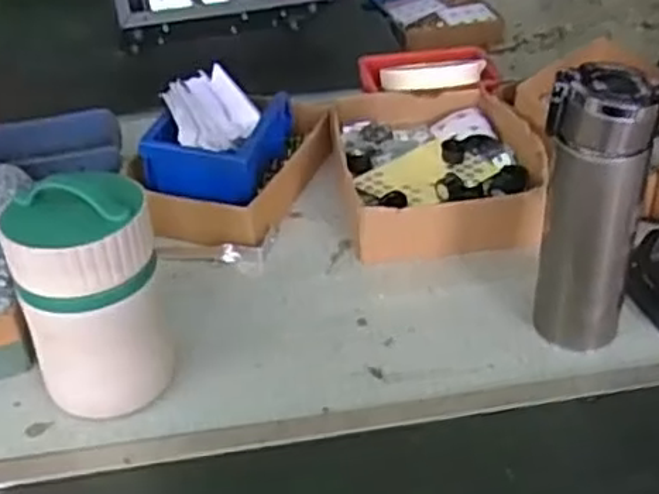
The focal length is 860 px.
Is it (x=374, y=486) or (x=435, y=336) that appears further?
(x=435, y=336)

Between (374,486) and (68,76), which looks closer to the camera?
(374,486)

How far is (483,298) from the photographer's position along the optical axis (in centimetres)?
71.2

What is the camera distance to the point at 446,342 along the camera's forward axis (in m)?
0.669

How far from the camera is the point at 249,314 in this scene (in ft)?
2.322

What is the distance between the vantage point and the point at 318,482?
21.65 inches

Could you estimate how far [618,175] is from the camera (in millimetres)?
579

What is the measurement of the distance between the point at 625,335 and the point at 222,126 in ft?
1.325

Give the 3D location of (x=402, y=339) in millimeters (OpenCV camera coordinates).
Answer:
(58, 73, 673)

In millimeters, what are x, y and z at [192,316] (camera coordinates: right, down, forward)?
(-112, 57, 703)

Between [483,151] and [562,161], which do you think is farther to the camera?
[483,151]

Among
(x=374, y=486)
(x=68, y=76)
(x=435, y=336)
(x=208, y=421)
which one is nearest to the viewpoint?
(x=374, y=486)

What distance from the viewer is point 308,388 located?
629 mm

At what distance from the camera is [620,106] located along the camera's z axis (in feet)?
1.801

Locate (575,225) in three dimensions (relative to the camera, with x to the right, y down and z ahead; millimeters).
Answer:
(177, -16, 614)

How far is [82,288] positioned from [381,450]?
0.222 m

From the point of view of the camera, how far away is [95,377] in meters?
0.591

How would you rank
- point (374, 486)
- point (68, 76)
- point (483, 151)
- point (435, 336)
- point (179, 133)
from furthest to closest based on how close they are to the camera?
point (68, 76), point (483, 151), point (179, 133), point (435, 336), point (374, 486)

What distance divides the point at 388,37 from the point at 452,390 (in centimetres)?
81.3

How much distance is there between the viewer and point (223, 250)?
2.547ft

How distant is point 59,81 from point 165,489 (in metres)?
0.797

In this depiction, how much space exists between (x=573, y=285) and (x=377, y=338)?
0.156 m

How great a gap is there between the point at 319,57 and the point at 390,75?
34.2 centimetres
